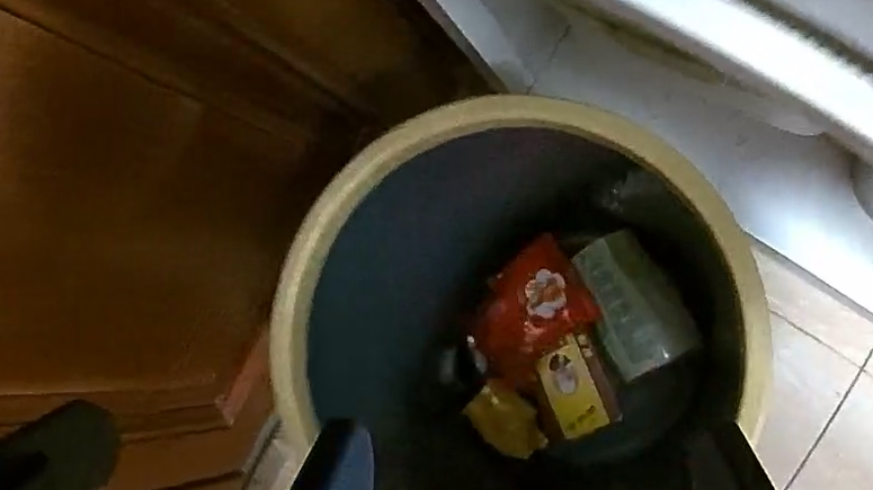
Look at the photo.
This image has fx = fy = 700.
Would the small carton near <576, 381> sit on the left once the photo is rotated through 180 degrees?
yes

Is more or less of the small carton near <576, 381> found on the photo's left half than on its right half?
less

